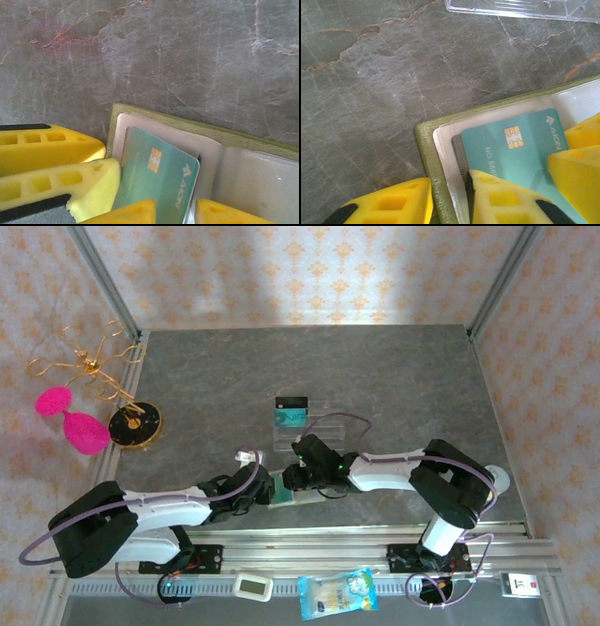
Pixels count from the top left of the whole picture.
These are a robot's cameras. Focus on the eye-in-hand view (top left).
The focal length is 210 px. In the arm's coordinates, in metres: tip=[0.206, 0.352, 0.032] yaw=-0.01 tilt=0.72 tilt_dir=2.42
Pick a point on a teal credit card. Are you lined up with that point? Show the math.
Teal credit card: at (157, 168)
Spot straight below the gripper: (177, 208)
Error right in the picture ≈ -0.014 m
Error up in the picture ≈ 0.015 m
Picture right, in the arm's axes = (cos(yaw), sin(yaw)) = (cos(-0.01), sin(-0.01)) = (1.000, -0.010)
Picture up, in the arm's axes = (-sin(yaw), cos(yaw)) = (0.010, 1.000)
Move = error right · picture right + error up · picture up = -0.014 · (1.000, -0.010) + 0.015 · (0.010, 1.000) = (-0.014, 0.015) m
Target = tip + move = (0.206, 0.352) + (-0.014, 0.015) = (0.192, 0.367) m
Distance to move = √((-0.014)² + 0.015²) = 0.021 m
Lined up (within 0.02 m)? 0.021 ≥ 0.02, so no
